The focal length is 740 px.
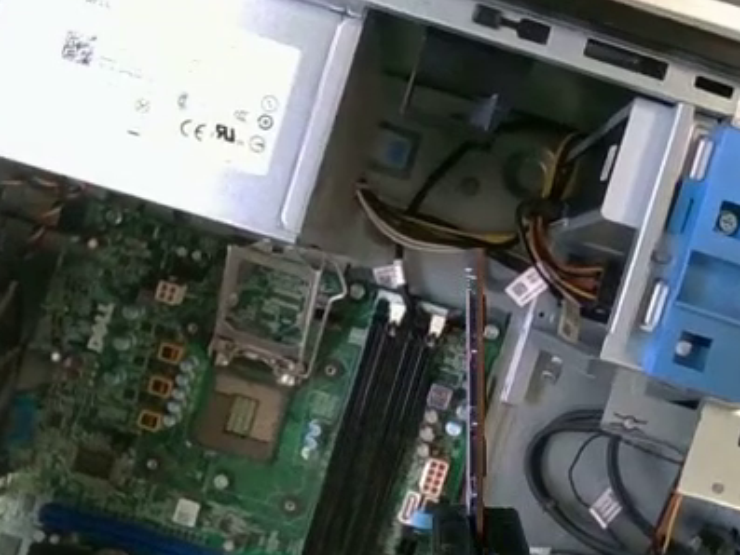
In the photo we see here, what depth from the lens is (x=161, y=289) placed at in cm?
37.9

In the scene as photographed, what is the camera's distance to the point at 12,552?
15.54 inches

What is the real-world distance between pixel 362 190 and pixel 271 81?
0.13 metres

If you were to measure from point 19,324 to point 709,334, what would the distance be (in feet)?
0.93

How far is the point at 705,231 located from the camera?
22.2 centimetres

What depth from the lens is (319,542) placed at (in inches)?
14.95

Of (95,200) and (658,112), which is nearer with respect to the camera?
(658,112)

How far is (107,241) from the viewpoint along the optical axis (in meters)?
0.39

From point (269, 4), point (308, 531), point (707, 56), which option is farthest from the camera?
point (308, 531)

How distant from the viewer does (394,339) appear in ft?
1.23

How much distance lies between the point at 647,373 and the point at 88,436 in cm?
29.3

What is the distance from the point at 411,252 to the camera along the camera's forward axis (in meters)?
0.39

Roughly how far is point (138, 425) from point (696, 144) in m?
0.30

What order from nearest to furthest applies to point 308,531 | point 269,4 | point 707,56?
point 707,56 < point 269,4 < point 308,531

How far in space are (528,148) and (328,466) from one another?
19.7cm

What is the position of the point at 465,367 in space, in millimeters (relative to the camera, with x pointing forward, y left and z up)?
(381, -50, -47)

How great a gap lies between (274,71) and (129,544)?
0.27 m

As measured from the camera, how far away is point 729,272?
0.747 feet

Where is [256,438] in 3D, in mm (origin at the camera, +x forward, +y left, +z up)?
(385, 59, -84)

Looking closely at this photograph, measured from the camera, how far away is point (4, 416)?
0.34m

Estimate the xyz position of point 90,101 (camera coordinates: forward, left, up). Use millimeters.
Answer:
(246, 90, 57)

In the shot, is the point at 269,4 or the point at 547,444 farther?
the point at 547,444

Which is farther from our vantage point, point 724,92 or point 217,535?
point 217,535
